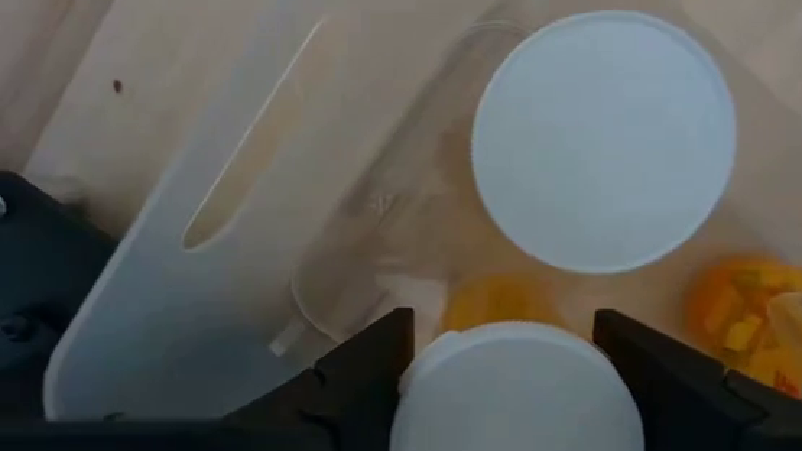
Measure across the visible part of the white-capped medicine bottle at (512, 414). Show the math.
Physical size ≈ 4.0 cm
Edges: (395, 414), (639, 414)
Size in the image = 639 - 395 = 244 px
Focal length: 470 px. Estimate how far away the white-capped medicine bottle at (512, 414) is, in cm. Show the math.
Distance = focal length * physical size / size in the image = 470 * 4.0 / 244 = 7.7 cm
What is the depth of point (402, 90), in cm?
14.5
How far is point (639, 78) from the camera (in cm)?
7.7
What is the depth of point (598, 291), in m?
0.159
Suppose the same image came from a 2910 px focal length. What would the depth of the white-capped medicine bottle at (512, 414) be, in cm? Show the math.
Distance = focal length * physical size / size in the image = 2910 * 4.0 / 244 = 47.7 cm
